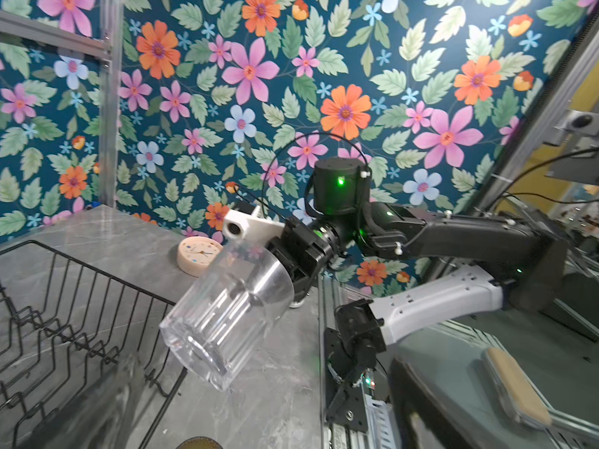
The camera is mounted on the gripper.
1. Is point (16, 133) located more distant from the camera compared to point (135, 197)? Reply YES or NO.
NO
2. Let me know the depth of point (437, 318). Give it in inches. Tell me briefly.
17.5 inches or so.
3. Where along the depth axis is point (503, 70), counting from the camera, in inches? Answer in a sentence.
It's 24.2 inches away.
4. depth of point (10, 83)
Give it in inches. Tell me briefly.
Estimated at 16.3 inches.
